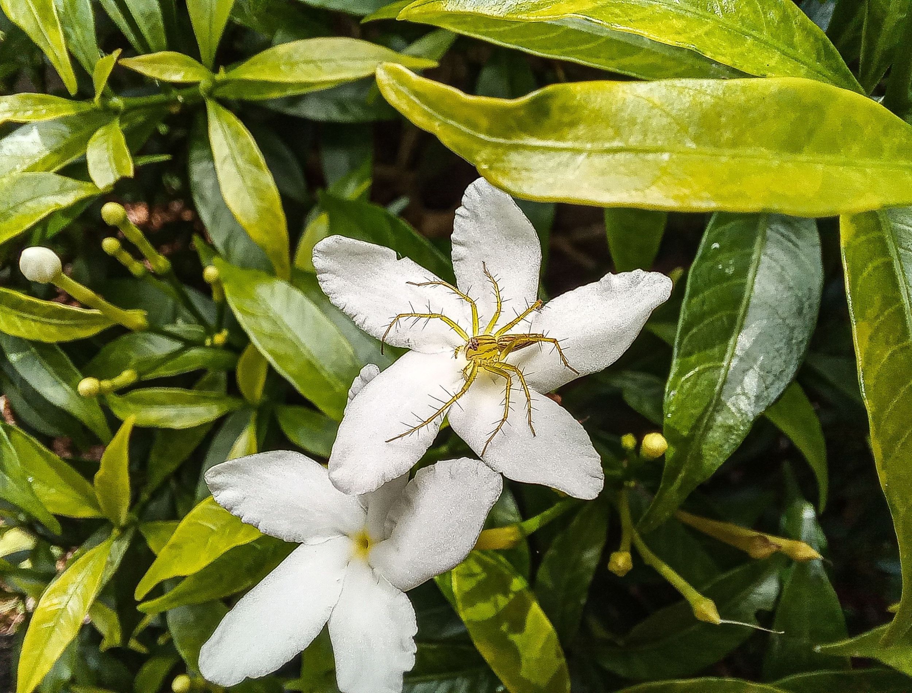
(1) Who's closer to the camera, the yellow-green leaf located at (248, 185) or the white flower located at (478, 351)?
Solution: The white flower
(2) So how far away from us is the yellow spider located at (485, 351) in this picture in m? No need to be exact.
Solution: 0.10 meters
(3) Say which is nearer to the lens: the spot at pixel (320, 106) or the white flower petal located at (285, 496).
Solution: The white flower petal located at (285, 496)
